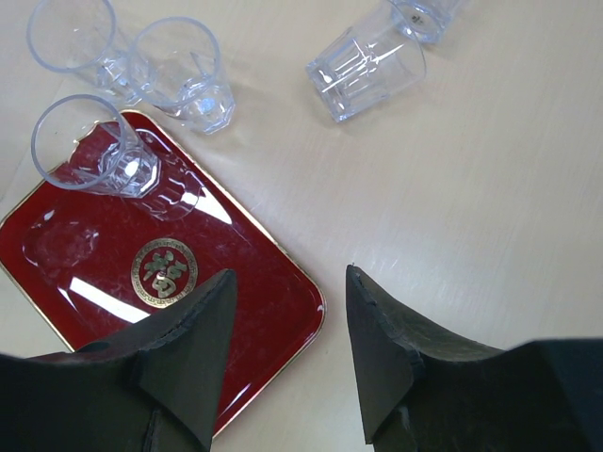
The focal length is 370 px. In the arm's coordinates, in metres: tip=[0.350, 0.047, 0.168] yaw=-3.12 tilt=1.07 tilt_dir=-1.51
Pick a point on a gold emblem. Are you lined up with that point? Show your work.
Gold emblem: at (164, 266)
Spot straight below the gripper: (309, 287)
Gap right in the image ~ -0.118 m
Gap up in the image ~ 0.019 m
Image right, in the arm's axes = (cos(yaw), sin(yaw)) = (cos(-3.12), sin(-3.12)) = (-1.000, -0.022)
Image up, in the arm's axes = (-sin(yaw), cos(yaw)) = (0.022, -1.000)
Move = gap right * image right + gap up * image up = -0.118 * (-1.000, -0.022) + 0.019 * (0.022, -1.000) = (0.118, -0.016) m
Target = tip + move = (0.350, 0.047) + (0.118, -0.016) = (0.468, 0.031) m
Distance to move = sqrt(0.118**2 + (-0.016)**2) = 0.119 m
Lined up (within 0.02 m)? 0.119 >= 0.02, so no
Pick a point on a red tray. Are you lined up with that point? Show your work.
Red tray: at (76, 250)
Spot straight below the gripper: (309, 287)
Gap right in the image ~ -0.192 m
Gap up in the image ~ 0.032 m
Image right, in the arm's axes = (cos(yaw), sin(yaw)) = (cos(-3.12), sin(-3.12)) = (-1.000, -0.022)
Image up, in the arm's axes = (-sin(yaw), cos(yaw)) = (0.022, -1.000)
Move = gap right * image right + gap up * image up = -0.192 * (-1.000, -0.022) + 0.032 * (0.022, -1.000) = (0.193, -0.028) m
Target = tip + move = (0.350, 0.047) + (0.193, -0.028) = (0.543, 0.019) m
Distance to move = sqrt(0.193**2 + (-0.028)**2) = 0.195 m
Lined up (within 0.02 m)? 0.195 >= 0.02, so no
